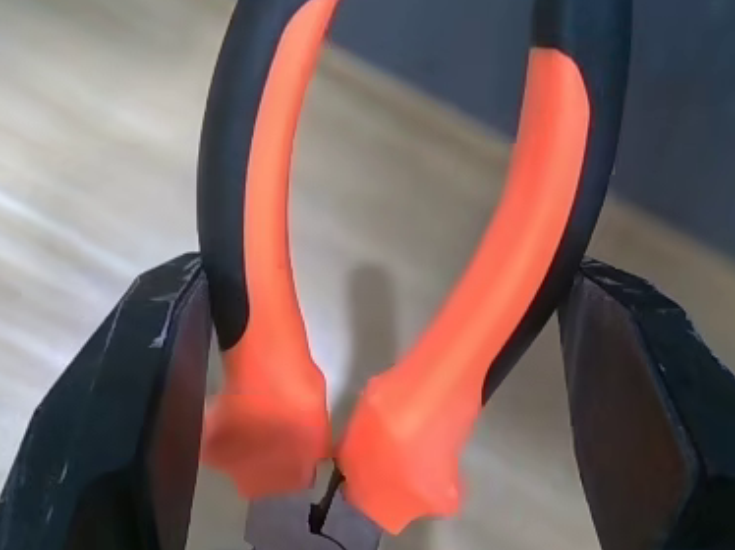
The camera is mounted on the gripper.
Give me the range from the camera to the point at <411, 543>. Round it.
~0.21 m.
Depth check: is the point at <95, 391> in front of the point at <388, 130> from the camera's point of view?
Yes.
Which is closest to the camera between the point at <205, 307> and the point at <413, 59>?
The point at <205, 307>.
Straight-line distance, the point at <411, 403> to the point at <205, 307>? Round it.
~0.03 m.
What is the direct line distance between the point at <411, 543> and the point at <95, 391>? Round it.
~0.14 m.
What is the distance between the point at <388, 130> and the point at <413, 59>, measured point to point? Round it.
~0.02 m.
